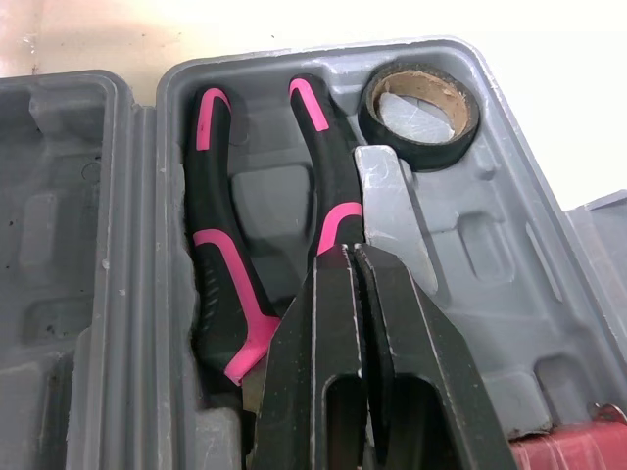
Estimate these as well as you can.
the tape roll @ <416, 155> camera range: 13 centimeters
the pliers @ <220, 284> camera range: 10 centimeters
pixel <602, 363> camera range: 10 centimeters
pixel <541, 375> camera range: 10 centimeters
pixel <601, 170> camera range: 14 centimeters
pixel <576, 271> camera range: 11 centimeters
